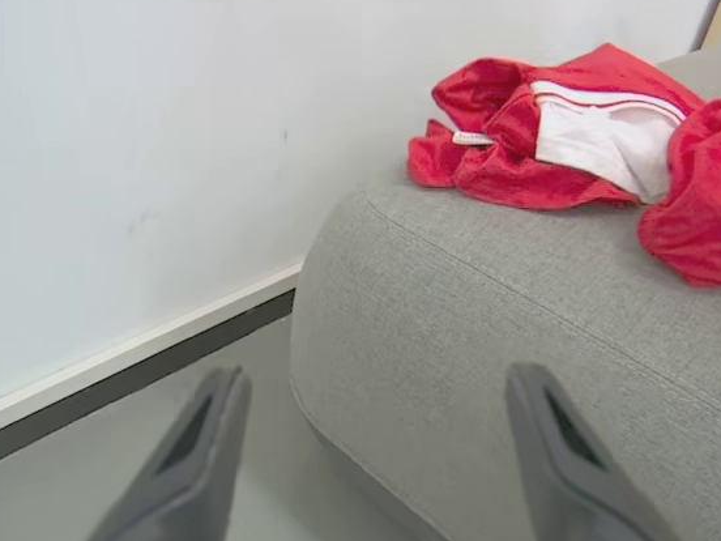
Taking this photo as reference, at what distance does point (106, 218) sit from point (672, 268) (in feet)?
1.583

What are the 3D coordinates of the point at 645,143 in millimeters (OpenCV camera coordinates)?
(198, -88, 448)

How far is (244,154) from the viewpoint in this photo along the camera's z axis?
696mm

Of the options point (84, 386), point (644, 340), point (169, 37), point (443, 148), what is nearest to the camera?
point (644, 340)

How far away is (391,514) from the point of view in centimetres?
58.6

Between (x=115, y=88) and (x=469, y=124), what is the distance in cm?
30.0

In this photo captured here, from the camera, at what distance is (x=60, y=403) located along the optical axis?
65.1cm

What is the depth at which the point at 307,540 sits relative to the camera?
597 millimetres

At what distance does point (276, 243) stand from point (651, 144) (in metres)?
0.472

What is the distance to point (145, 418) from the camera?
2.278ft

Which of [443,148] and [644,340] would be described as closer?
[644,340]

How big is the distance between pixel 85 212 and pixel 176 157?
0.340ft

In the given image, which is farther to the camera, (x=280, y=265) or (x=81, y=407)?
(x=280, y=265)

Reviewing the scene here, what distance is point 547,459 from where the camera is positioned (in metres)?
0.082

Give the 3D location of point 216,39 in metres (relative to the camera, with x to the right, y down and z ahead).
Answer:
(-0.132, -0.211, 0.605)

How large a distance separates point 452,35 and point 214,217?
39.9 cm

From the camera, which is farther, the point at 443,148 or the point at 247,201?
the point at 247,201

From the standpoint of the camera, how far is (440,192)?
482 mm

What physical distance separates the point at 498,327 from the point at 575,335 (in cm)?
4.9

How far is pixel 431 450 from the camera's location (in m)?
0.467

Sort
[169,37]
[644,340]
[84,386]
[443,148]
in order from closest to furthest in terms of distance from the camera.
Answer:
[644,340]
[443,148]
[169,37]
[84,386]

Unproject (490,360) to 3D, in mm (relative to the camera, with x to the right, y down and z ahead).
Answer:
(86, 59, 415)

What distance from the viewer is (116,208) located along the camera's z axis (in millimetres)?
607
